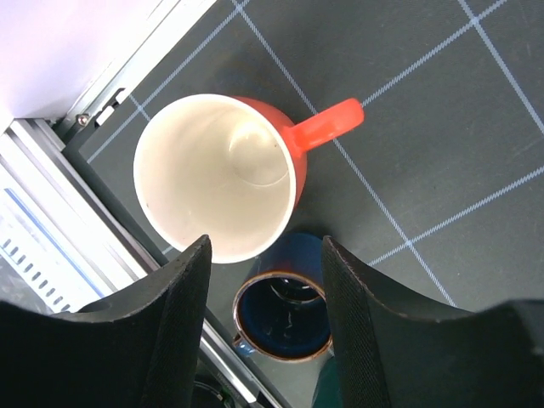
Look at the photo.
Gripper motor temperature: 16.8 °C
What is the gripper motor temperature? 16.8 °C
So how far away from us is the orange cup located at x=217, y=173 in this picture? 23.5 cm.
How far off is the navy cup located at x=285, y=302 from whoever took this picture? 25.2 cm.
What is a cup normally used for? It is used for holding drinks.
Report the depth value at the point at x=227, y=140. 25.0 cm.
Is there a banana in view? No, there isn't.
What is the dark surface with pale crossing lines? It is a dark mat with a grid on it.
